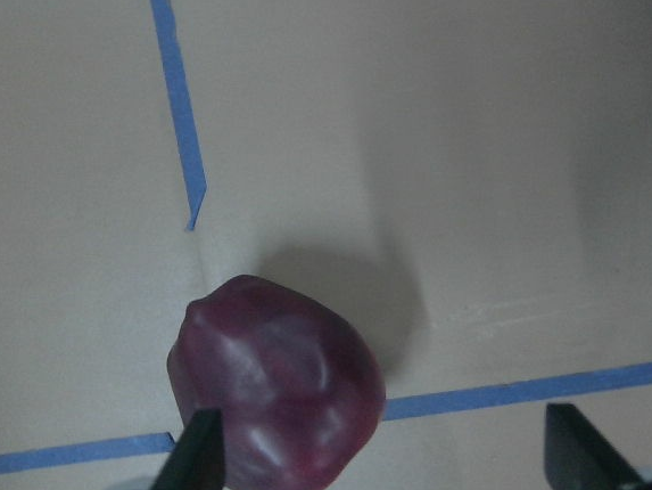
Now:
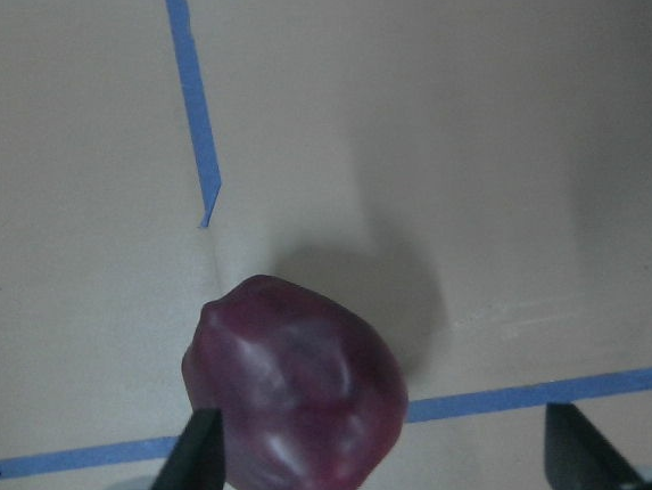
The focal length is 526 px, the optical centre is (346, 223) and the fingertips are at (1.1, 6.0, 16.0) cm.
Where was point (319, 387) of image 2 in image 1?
[298, 381]
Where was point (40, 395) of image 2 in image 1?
[31, 394]
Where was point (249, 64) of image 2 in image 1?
[235, 71]
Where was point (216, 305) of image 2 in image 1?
[200, 304]
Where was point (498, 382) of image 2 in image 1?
[475, 381]
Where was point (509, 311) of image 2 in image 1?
[487, 312]
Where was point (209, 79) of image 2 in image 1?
[196, 85]
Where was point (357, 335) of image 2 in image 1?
[337, 333]
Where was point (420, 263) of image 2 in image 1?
[402, 265]
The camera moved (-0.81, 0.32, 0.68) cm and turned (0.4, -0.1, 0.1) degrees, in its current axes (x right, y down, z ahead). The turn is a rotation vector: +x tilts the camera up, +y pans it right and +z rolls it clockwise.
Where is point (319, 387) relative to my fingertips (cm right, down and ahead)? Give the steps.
Match in image 1: (298, 381)
Lens distortion: small
With the camera's turn undone = (298, 381) rotated by (-0.4, 0.1, -0.1) degrees = (299, 385)
Shift in x = 299 − 319 = -20 px
Pixels from centre = 299 − 346 = -47 px
Depth = (focal length × move right − pixels from centre × move ahead) ÷ shift = (526 × (-0.81) − (-47) × 0.68) ÷ (-20) = (-426.06 − (-31.96)) ÷ (-20) = -394.1 ÷ (-20) = 19.7 cm
Right of the camera = (x − centre x) × depth ÷ focal length = (319 − 346) × 19.7 ÷ 526 = -1.0 cm
Down from the camera = (y − centre y) × depth ÷ focal length = (387 − 223) × 19.7 ÷ 526 = 6.1 cm
Offset = (right, down, depth) − fingertips = (-1.0, 6.1, 19.7) − (1.1, 6.0, 16.0) = (-2.1, 0.1, 3.7) cm
If I closed now, would that point be between the fingertips? no
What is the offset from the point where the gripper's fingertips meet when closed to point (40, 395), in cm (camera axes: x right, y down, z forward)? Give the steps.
Match in image 1: (31, 394)
Lens distortion: small
With the camera's turn undone = (31, 394) rotated by (-0.4, 0.1, -0.1) degrees = (32, 398)
Shift in x = 32 − 40 = -8 px, too small to triangulate
Depth by eye ≈ 25.4 cm
Right of the camera = (x − centre x) × depth ÷ focal length = (40 − 346) × 25.4 ÷ 526 = -14.8 cm
Down from the camera = (y − centre y) × depth ÷ focal length = (395 − 223) × 25.4 ÷ 526 = 8.3 cm
Offset = (right, down, depth) − fingertips = (-14.8, 8.3, 25.4) − (1.1, 6.0, 16.0) = (-15.9, 2.3, 9.4) cm
If I closed now, would that point be between the fingertips? no
